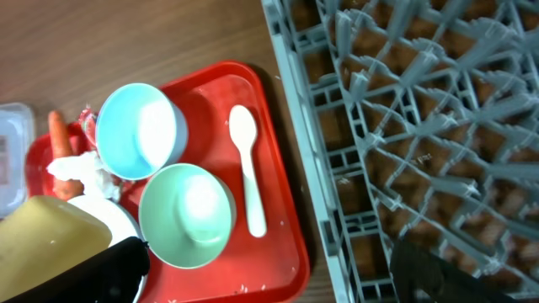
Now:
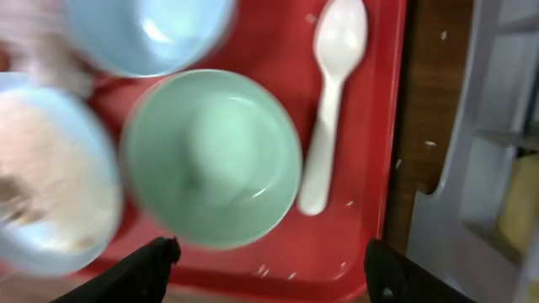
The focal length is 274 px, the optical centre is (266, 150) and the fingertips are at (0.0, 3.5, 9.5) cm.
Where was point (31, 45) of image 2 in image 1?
[93, 178]
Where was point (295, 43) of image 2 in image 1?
[222, 137]
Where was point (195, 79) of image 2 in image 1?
[169, 172]
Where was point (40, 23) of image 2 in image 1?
[94, 165]
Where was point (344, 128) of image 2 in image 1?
[262, 177]
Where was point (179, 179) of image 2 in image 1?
[179, 236]
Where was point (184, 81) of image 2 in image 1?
[164, 174]
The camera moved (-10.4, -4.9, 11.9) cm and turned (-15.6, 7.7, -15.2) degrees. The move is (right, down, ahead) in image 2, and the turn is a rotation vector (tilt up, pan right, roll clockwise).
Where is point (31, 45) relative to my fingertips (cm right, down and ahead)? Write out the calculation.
Match in image 1: (93, 178)
Lens distortion: small
Without the rotation = (93, 178) rotated by (15.6, -7.7, 15.2) degrees = (38, 44)
Disparity in x = 38 - 31 = 7 px, too small to triangulate
Depth ≈ 19.2 cm
Right of the camera ≈ -16.7 cm
Down from the camera ≈ -7.5 cm
From the fingertips = (right, down, depth) - fingertips = (-16.7, -7.5, 19.2) - (0.0, 3.5, 9.5) = (-16.7, -11.0, 9.7) cm
If I closed now, would that point be between the fingertips? no
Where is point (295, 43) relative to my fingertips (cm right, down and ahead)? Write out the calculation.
Match in image 1: (222, 137)
Lens distortion: small
Without the rotation = (222, 137) rotated by (15.6, -7.7, 15.2) degrees = (196, 41)
Disparity in x = 196 - 295 = -99 px
Pixels from centre = 196 - 266 = -70 px
Depth = (focal length * move right - pixels from centre * move ahead) / disparity = (274 * (-10.4) - (-70) * 11.9) / (-99) = (-2849.6 - (-833)) / (-99) = -2016.6 / (-99) = 20.4 cm
Right of the camera = (x - centre x) * depth / focal length = (295 - 266) * 20.4 / 274 = 2.2 cm
Down from the camera = (y - centre y) * depth / focal length = (43 - 150) * 20.4 / 274 = -8.0 cm
From the fingertips = (right, down, depth) - fingertips = (2.2, -8.0, 20.4) - (0.0, 3.5, 9.5) = (2.2, -11.5, 10.9) cm
If I closed now, would that point be between the fingertips? no
